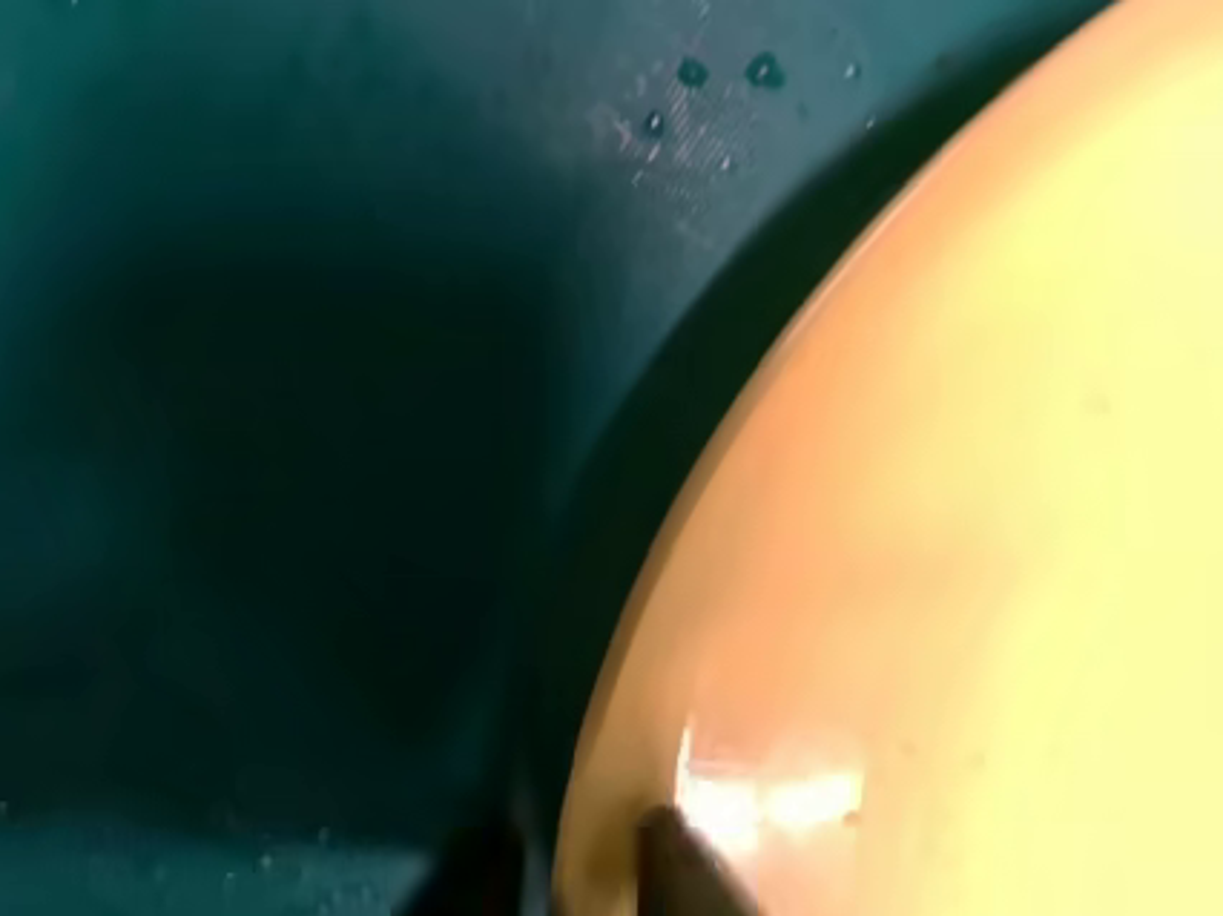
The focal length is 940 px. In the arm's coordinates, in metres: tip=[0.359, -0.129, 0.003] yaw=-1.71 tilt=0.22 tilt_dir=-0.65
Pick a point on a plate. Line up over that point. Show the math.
Plate: pixel (1095, 578)
Where the gripper would land: (570, 850)
Gap right in the image ≈ 0.058 m
Gap up in the image ≈ 0.025 m
Image right, in the arm's axes = (cos(yaw), sin(yaw)) = (cos(-1.71), sin(-1.71)) = (-0.139, -0.990)
Image up, in the arm's axes = (-sin(yaw), cos(yaw)) = (0.990, -0.139)
Move = gap right × image right + gap up × image up = 0.058 × (-0.139, -0.990) + 0.025 × (0.990, -0.139) = (0.017, -0.061) m
Target = tip + move = (0.359, -0.129) + (0.017, -0.061) = (0.376, -0.190) m
Distance to move = √(0.017² + (-0.061)²) = 0.063 m
Lined up before the move (within 0.02 m)? 0.063 ≥ 0.02, so no
